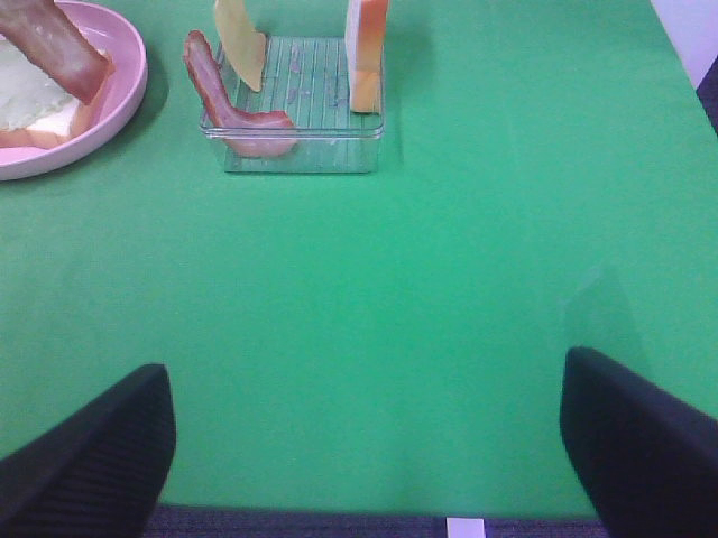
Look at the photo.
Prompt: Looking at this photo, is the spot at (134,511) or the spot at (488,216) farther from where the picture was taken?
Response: The spot at (488,216)

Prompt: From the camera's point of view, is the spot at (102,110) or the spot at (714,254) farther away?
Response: The spot at (102,110)

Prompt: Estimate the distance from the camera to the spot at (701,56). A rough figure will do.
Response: 0.51 m

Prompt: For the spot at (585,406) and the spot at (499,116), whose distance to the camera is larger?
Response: The spot at (499,116)

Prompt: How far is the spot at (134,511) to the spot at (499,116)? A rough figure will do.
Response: 0.44 m

